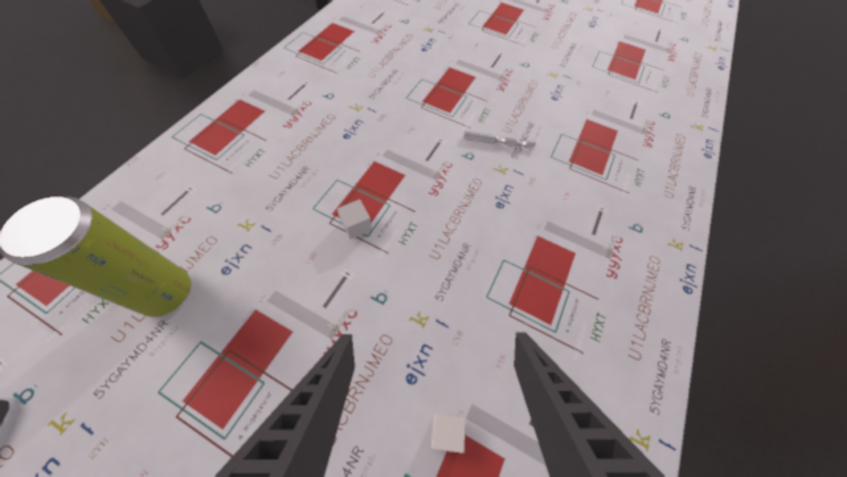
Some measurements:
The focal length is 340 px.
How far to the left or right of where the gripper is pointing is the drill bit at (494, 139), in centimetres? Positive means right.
8.4

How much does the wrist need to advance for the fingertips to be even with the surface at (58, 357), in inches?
5.1

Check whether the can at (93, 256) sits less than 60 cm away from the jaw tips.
yes

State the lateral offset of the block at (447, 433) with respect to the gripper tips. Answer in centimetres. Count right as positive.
1.4

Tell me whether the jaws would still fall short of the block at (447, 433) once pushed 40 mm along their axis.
yes

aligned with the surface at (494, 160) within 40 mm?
no

